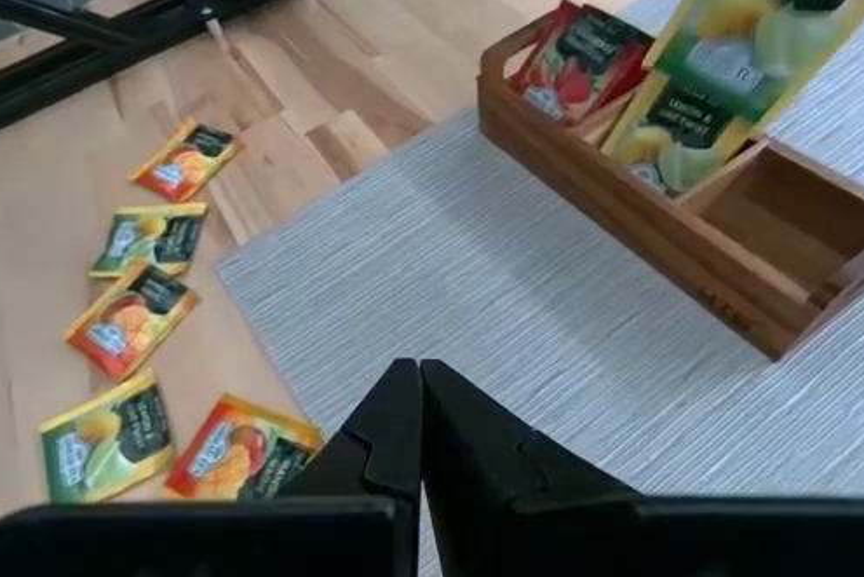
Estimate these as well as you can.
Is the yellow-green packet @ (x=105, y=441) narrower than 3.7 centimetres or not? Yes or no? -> no
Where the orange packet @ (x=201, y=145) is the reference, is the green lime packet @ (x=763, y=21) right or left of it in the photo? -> right
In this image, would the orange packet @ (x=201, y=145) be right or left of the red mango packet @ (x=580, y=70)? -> left
